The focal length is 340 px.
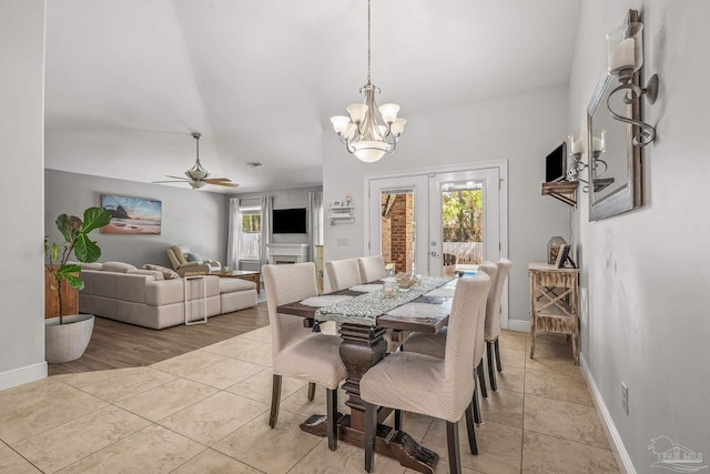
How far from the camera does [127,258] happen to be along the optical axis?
25.5 ft

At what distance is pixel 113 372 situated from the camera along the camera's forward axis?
2867 mm

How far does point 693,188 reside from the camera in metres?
0.96

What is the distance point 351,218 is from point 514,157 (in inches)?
91.2

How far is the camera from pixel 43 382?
2648mm

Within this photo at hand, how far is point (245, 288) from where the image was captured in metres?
5.59

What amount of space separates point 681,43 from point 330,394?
1.97 metres

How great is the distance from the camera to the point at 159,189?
848 centimetres

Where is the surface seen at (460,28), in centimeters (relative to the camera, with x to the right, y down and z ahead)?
(96, -190, 307)

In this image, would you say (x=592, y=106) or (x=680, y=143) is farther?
(x=592, y=106)

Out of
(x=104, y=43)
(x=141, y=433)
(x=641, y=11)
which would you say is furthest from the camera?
(x=104, y=43)

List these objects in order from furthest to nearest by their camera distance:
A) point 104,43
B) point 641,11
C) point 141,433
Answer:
point 104,43 → point 141,433 → point 641,11

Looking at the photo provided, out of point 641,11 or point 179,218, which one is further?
point 179,218

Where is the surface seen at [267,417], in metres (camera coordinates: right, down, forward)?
(-0.54, 1.12, 2.10)

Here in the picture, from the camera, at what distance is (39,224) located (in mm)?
2738

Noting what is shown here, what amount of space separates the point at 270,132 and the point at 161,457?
186 inches

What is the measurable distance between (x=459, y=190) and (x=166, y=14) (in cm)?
361

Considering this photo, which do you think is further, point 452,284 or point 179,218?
point 179,218

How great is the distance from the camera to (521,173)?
13.1ft

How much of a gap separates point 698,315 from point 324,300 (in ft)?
5.24

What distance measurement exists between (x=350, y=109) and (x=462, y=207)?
7.62 ft

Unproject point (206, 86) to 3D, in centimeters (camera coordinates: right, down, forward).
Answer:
(-182, -186, 416)

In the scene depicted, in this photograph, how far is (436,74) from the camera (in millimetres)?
3734
